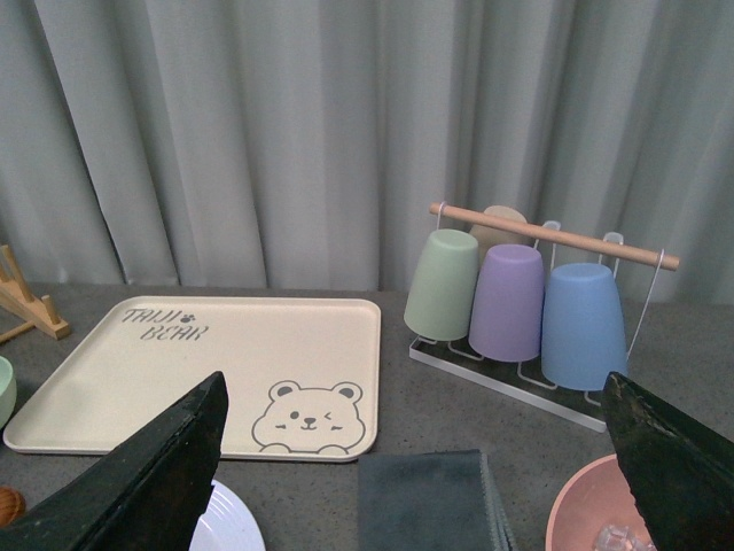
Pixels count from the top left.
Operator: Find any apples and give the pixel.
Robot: I can't tell, because I don't see any apples.
